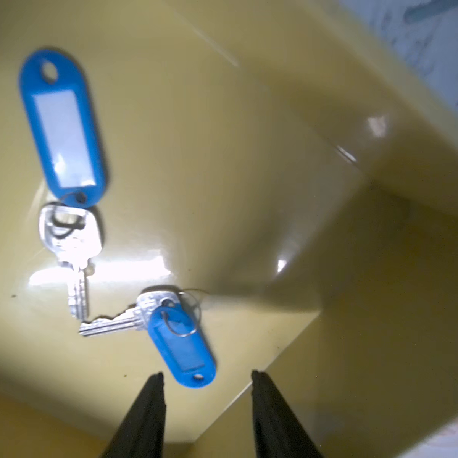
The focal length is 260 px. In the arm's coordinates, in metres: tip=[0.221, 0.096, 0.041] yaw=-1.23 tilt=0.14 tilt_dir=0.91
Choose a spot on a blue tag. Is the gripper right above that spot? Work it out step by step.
Blue tag: pixel (179, 342)
Going straight down, the gripper lands at: (208, 326)
Error right in the picture ≈ -0.014 m
Error up in the picture ≈ -0.006 m
Picture right, in the arm's axes = (cos(yaw), sin(yaw)) = (cos(-1.23), sin(-1.23)) = (0.334, -0.942)
Picture up, in the arm's axes = (-sin(yaw), cos(yaw)) = (0.942, 0.334)
Move = error right × picture right + error up × picture up = -0.014 × (0.334, -0.942) + (-0.006) × (0.942, 0.334) = (-0.010, 0.011) m
New position = tip + move = (0.221, 0.096) + (-0.010, 0.011) = (0.211, 0.107) m
Length of the move = √((-0.010)² + 0.011²) = 0.015 m
Lined up (within 0.02 m)? 0.015 < 0.02, so yes
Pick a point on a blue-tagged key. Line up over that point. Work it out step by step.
Blue-tagged key: pixel (54, 91)
Going straight down, the gripper lands at: (208, 326)
Error right in the picture ≈ -0.053 m
Error up in the picture ≈ 0.093 m
Picture right, in the arm's axes = (cos(yaw), sin(yaw)) = (cos(-1.23), sin(-1.23)) = (0.334, -0.942)
Picture up, in the arm's axes = (-sin(yaw), cos(yaw)) = (0.942, 0.334)
Move = error right × picture right + error up × picture up = -0.053 × (0.334, -0.942) + 0.093 × (0.942, 0.334) = (0.070, 0.081) m
New position = tip + move = (0.221, 0.096) + (0.070, 0.081) = (0.291, 0.177) m
Length of the move = √(0.070² + 0.081²) = 0.107 m
Lined up before moving (within 0.02 m)? 0.107 ≥ 0.02, so no
